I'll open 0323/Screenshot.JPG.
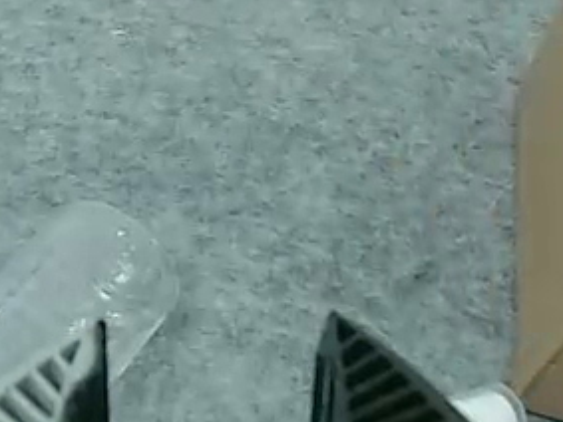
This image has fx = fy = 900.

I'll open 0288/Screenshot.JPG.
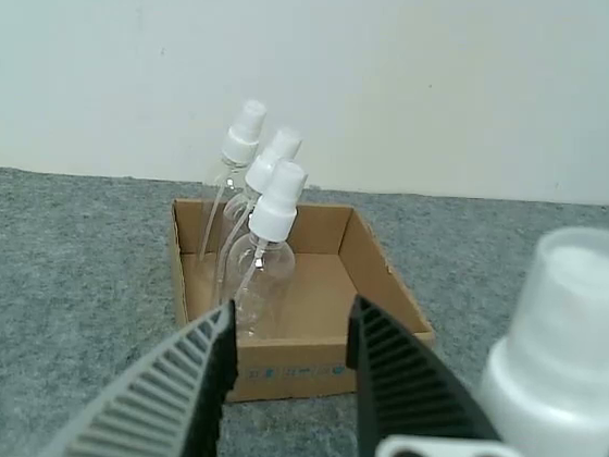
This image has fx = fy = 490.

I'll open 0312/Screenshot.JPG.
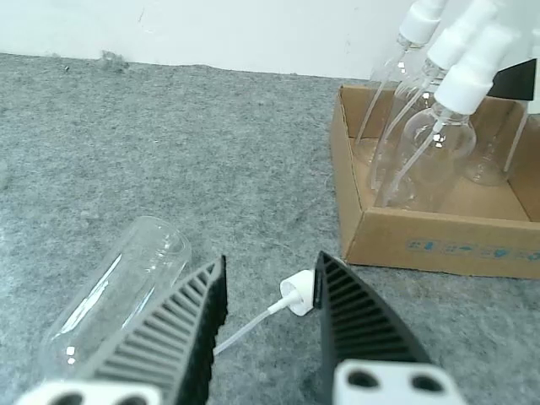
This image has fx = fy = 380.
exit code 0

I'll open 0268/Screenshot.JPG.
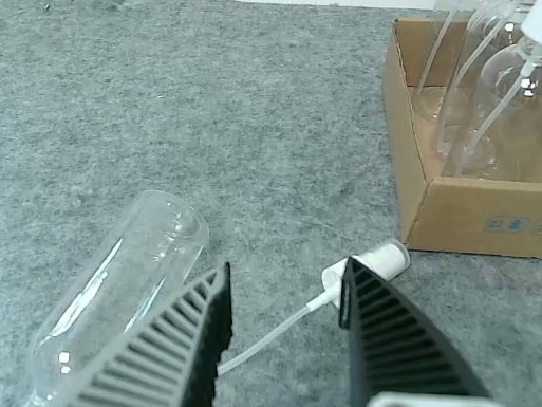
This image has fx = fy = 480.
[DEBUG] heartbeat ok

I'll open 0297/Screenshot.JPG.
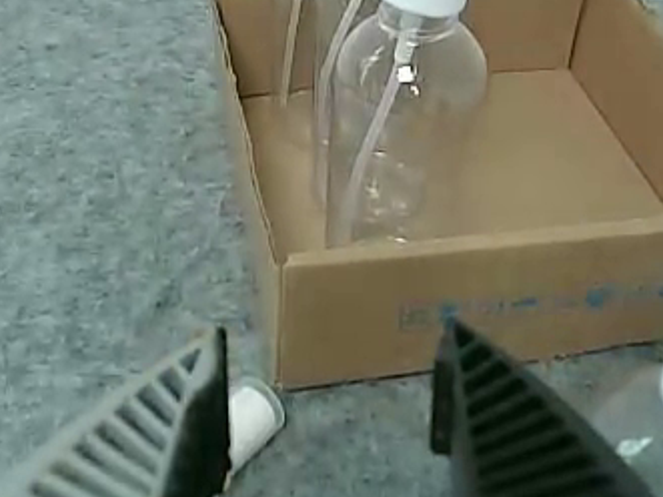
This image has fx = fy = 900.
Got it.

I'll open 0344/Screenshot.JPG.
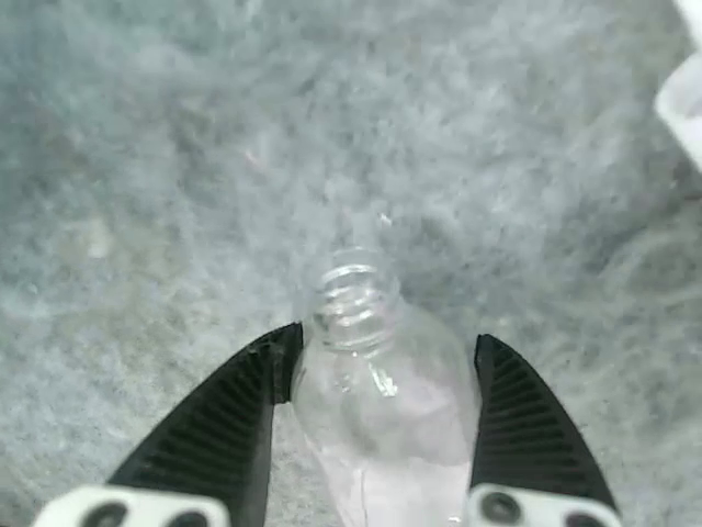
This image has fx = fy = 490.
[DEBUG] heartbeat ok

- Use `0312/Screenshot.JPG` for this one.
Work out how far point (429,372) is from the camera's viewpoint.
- about 72 millimetres
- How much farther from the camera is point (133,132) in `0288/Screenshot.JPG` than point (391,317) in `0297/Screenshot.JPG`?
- 223 millimetres
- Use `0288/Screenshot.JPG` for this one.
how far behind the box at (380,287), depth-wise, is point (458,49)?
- about 119 millimetres
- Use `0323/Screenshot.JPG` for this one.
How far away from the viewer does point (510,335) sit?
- about 295 millimetres
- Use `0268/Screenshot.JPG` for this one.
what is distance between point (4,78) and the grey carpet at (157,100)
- about 130 millimetres
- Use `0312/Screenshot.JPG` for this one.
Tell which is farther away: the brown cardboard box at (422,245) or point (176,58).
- point (176,58)
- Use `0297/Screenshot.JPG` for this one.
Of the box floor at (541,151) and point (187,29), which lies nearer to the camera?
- the box floor at (541,151)
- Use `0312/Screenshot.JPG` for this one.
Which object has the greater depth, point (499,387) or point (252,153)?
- point (252,153)
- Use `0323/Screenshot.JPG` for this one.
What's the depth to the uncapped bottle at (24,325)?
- about 233 millimetres
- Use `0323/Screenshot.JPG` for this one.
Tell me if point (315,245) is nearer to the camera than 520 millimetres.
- yes
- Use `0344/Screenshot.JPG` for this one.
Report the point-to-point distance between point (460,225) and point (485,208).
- about 7 millimetres
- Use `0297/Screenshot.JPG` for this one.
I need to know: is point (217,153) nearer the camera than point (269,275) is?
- no
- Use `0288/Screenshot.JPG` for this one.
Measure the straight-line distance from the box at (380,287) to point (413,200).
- about 225 millimetres
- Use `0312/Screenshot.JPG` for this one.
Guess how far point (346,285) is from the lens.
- about 104 millimetres
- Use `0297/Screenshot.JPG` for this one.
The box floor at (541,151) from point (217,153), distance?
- about 129 millimetres
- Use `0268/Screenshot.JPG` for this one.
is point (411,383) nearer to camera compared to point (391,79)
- yes
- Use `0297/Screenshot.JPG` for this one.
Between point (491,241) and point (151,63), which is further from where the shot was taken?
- point (151,63)
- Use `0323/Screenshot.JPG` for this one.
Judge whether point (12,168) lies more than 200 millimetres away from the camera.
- yes
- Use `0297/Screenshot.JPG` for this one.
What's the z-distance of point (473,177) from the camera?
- about 344 millimetres
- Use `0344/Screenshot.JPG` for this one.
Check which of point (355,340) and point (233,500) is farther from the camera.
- point (355,340)
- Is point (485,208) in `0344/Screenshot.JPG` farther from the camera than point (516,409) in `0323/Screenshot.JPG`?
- no
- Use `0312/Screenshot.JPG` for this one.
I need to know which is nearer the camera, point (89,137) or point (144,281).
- point (144,281)
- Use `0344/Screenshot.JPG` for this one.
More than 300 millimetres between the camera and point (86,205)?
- no
